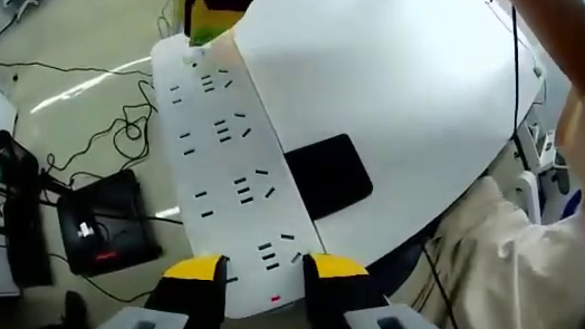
distance from camera to the white power strip at (x=242, y=210)?
A: 135 millimeters B: 63 millimeters

A

Grasp planning: width of the white power strip at (x=242, y=210)?
A: 71 millimeters B: 100 millimeters C: 50 millimeters D: 140 millimeters

A

